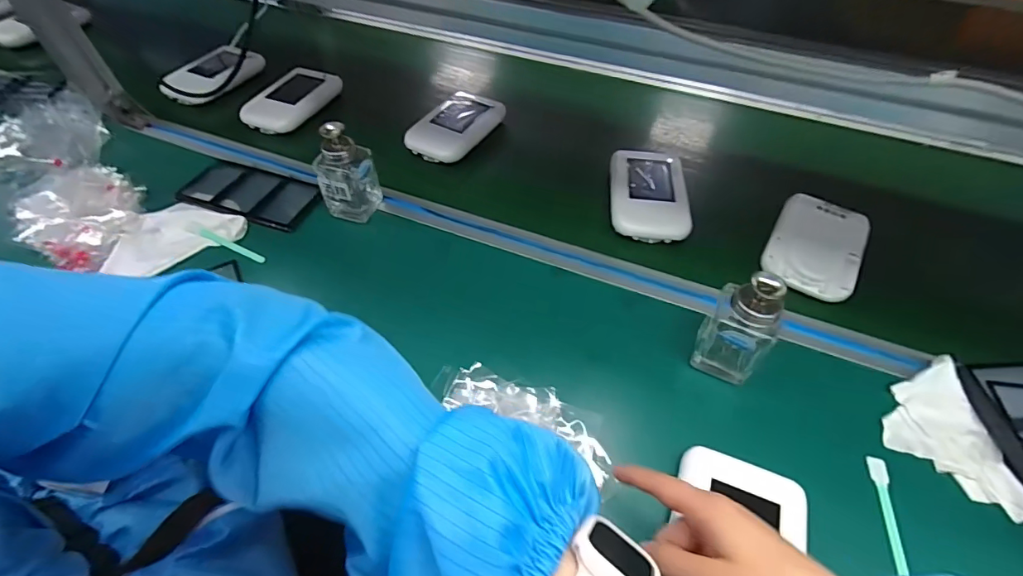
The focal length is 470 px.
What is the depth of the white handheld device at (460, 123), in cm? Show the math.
Endpoints: (423, 159), (497, 101)
Real size ≈ 14.2 cm
Size in pixels = √((497 − 423)² + (159 − 101)²) = 94 px
Depth = focal length × real size / size in pixels = 470 × 14.2 / 94 = 71.0 cm
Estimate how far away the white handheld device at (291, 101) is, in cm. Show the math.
Endpoints: (253, 129), (331, 73)
Real size ≈ 15.5 cm
Size in pixels = √((331 − 253)² + (129 − 73)²) = 96 px
Depth = focal length × real size / size in pixels = 470 × 15.5 / 96 = 75.9 cm
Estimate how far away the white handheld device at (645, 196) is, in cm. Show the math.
Endpoints: (651, 152), (651, 243)
Real size ≈ 12.0 cm
Size in pixels = 243 − 152 = 91 px
Depth = focal length × real size / size in pixels = 470 × 12.0 / 91 = 62.0 cm
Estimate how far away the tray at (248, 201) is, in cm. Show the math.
Endpoints: (193, 178), (310, 210)
Real size ≈ 16.3 cm
Size in pixels = √((310 − 193)² + (210 − 178)²) = 121 px
Depth = focal length × real size / size in pixels = 470 × 16.3 / 121 = 63.3 cm
